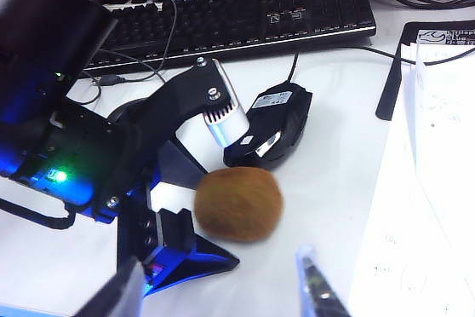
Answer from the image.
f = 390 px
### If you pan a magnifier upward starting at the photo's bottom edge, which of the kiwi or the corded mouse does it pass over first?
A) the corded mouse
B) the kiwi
B

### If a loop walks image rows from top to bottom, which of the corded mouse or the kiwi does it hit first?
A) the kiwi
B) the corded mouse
B

